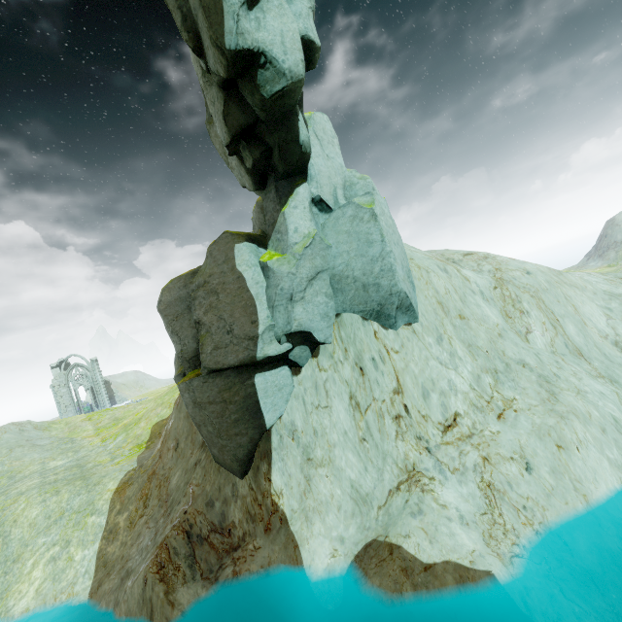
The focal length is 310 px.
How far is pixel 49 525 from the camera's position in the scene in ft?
59.7

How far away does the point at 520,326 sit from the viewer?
15.2 metres

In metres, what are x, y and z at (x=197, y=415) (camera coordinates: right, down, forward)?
(-5.22, 4.82, 14.34)

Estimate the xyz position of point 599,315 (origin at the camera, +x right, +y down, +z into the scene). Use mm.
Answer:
(15013, 228, 16203)

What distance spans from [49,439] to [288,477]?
99.9 feet

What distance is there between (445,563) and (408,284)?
10.4 metres

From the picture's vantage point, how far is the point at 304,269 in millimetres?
13656

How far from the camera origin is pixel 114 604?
43.1 ft

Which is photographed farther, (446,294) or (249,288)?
(446,294)

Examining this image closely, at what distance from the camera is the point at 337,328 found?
14898 millimetres

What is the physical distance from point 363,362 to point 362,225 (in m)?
6.21

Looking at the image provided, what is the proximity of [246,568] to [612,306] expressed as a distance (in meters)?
22.0

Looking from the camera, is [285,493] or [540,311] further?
[540,311]

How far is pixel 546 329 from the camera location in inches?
589

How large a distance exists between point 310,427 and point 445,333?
7.73m

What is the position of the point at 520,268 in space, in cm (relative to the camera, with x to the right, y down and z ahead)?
(1147, -232, 1703)

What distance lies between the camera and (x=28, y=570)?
1636 centimetres

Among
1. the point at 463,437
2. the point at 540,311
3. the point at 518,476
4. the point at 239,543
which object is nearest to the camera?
the point at 518,476

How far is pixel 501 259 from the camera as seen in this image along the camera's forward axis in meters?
17.7

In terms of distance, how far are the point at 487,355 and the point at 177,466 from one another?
1725 centimetres

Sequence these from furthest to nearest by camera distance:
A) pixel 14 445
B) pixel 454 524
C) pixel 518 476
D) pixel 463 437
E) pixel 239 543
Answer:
pixel 14 445 > pixel 239 543 > pixel 463 437 > pixel 518 476 > pixel 454 524

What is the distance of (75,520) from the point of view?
58.7 feet

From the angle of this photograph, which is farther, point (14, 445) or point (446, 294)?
point (14, 445)
